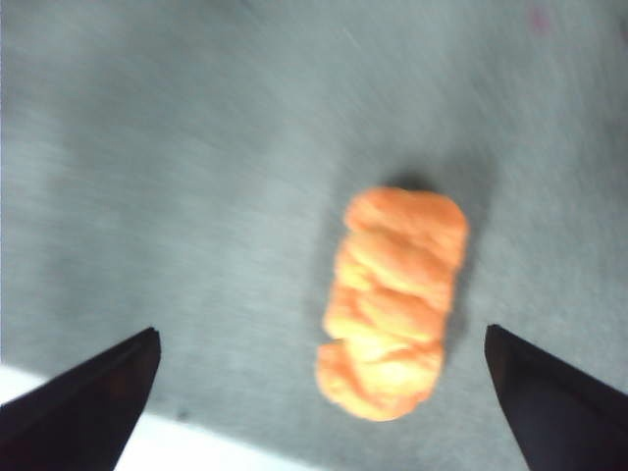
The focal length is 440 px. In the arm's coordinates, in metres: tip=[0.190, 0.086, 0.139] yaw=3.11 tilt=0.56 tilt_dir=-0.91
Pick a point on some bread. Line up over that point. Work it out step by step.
Bread: pixel (394, 298)
Going straight down, the gripper lands at: (392, 307)
Offset right in the picture: about 0.001 m
Offset up in the picture: about 0.004 m
Picture right, in the arm's axes = (cos(yaw), sin(yaw)) = (cos(3.11), sin(3.11)) = (-1.000, 0.032)
Picture up, in the arm's axes = (-sin(yaw), cos(yaw)) = (-0.032, -1.000)
Move = offset right * picture right + offset up * picture up = 0.001 * (-1.000, 0.032) + 0.004 * (-0.032, -1.000) = (-0.001, -0.004) m
Goal = tip + move = (0.190, 0.086) + (-0.001, -0.004) = (0.189, 0.082) m
Length of the move = sqrt((-0.001)^2 + (-0.004)^2) = 0.004 m
Lined up already (within 0.02 m)? 0.004 < 0.02, so yes
